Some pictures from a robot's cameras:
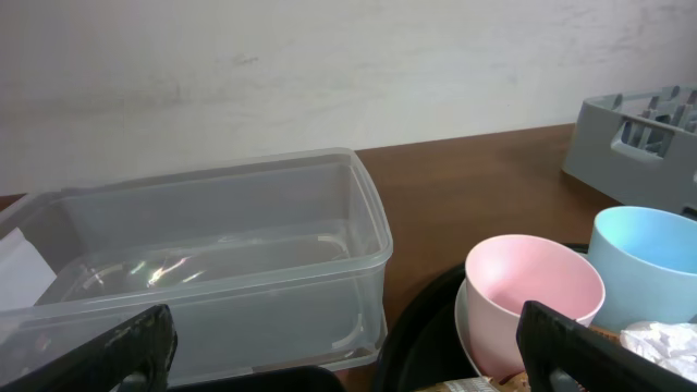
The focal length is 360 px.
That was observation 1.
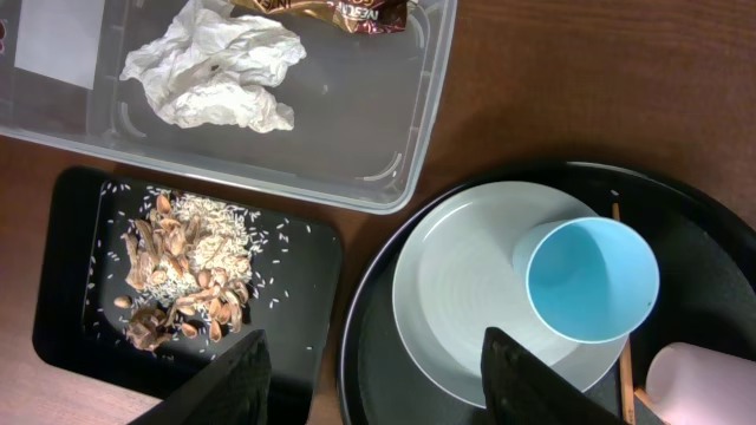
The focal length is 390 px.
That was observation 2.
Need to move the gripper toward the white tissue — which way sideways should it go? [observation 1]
Right
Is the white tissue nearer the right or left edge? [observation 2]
Left
